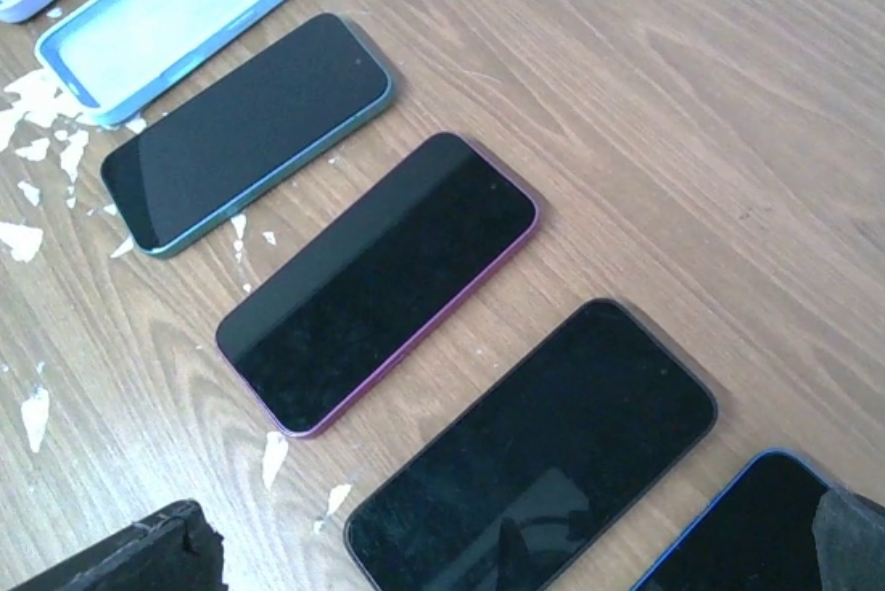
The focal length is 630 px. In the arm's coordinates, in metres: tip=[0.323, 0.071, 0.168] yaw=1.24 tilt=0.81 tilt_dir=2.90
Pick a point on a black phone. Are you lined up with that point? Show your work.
Black phone: pixel (518, 485)
Spot straight below the gripper: (555, 543)
Offset right in the picture ≈ -0.013 m
Offset up in the picture ≈ 0.021 m
Picture right, in the arm's axes = (cos(yaw), sin(yaw)) = (cos(1.24), sin(1.24)) = (0.325, 0.946)
Picture up, in the arm's axes = (-sin(yaw), cos(yaw)) = (-0.946, 0.325)
Move = offset right * picture right + offset up * picture up = -0.013 * (0.325, 0.946) + 0.021 * (-0.946, 0.325) = (-0.024, -0.005) m
Target = tip + move = (0.323, 0.071) + (-0.024, -0.005) = (0.299, 0.066) m
Distance to move = sqrt((-0.024)^2 + (-0.005)^2) = 0.025 m
Lined up (within 0.02 m)? 0.025 >= 0.02, so no
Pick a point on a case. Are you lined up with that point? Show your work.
Case: pixel (147, 33)
Spot straight below the gripper: (555, 543)
Offset right in the picture ≈ -0.218 m
Offset up in the picture ≈ 0.267 m
Picture right, in the arm's axes = (cos(yaw), sin(yaw)) = (cos(1.24), sin(1.24)) = (0.325, 0.946)
Picture up, in the arm's axes = (-sin(yaw), cos(yaw)) = (-0.946, 0.325)
Move = offset right * picture right + offset up * picture up = -0.218 * (0.325, 0.946) + 0.267 * (-0.946, 0.325) = (-0.323, -0.119) m
Target = tip + move = (0.323, 0.071) + (-0.323, -0.119) = (0.000, -0.048) m
Distance to move = sqrt((-0.323)^2 + (-0.119)^2) = 0.344 m
Lined up (within 0.02 m)? 0.344 >= 0.02, so no
